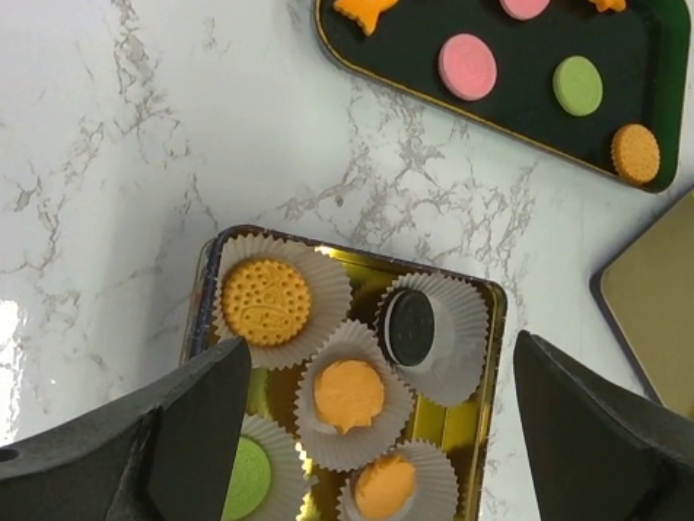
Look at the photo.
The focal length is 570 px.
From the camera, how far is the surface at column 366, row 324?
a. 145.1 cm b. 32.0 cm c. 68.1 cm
b. 32.0 cm
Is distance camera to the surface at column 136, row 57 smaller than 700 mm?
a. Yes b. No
a. Yes
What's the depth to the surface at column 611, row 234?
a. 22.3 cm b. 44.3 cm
b. 44.3 cm
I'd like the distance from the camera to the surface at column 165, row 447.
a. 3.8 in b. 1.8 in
a. 3.8 in
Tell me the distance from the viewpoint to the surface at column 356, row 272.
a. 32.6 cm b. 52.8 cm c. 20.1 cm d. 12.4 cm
a. 32.6 cm
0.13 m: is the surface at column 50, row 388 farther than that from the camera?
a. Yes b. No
a. Yes
